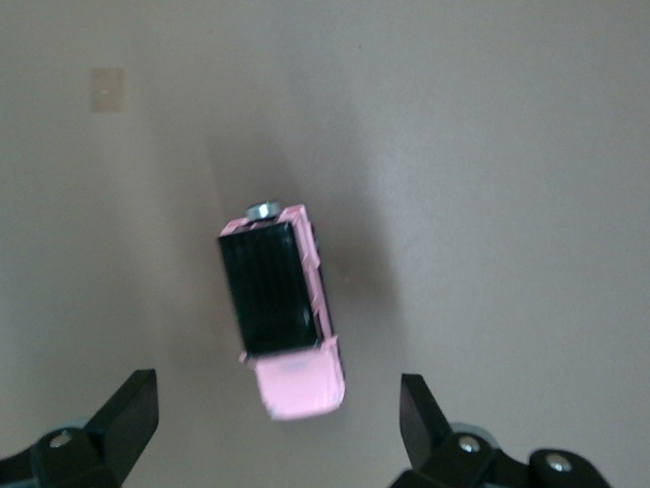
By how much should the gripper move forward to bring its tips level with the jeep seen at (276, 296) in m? 0.036 meters.
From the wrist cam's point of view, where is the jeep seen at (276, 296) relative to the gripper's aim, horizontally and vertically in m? Left: 0.005 meters, up: 0.025 meters.
